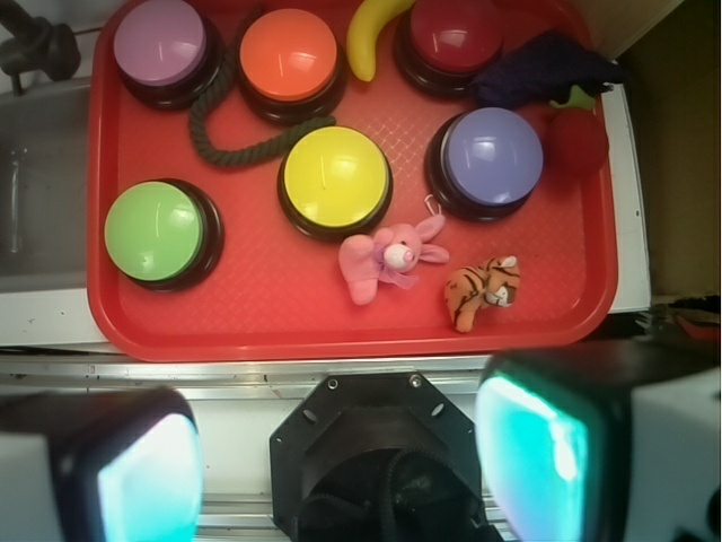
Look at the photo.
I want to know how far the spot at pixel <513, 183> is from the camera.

26.5 cm from the camera.

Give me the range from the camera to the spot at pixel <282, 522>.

The spot at pixel <282, 522> sits about 26.5 cm away.

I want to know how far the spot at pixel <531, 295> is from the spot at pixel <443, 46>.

It's about 20.3 cm.

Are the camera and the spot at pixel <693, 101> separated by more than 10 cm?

yes

